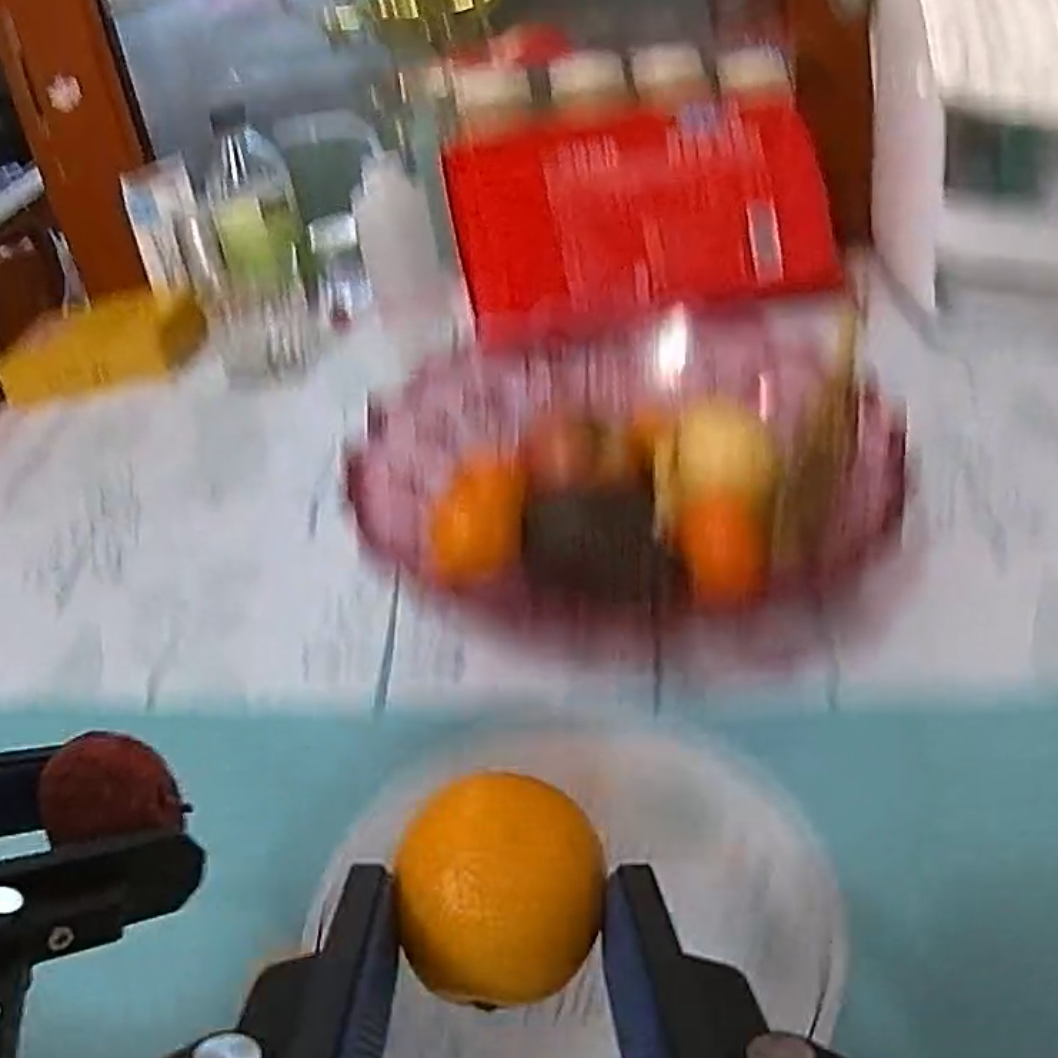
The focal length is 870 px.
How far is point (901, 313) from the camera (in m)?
0.593
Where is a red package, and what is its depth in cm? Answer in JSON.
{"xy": [603, 223], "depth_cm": 54.9}
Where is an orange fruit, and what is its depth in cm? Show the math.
Pixel: (499, 867)
Edges: (499, 771), (499, 1004)
Size in the image = 1004 - 771 = 233 px
Real size ≈ 3.3 cm
Depth = focal length * real size / size in the image = 870 * 3.3 / 233 = 12.3 cm
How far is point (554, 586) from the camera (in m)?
0.389
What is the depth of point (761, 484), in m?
0.386
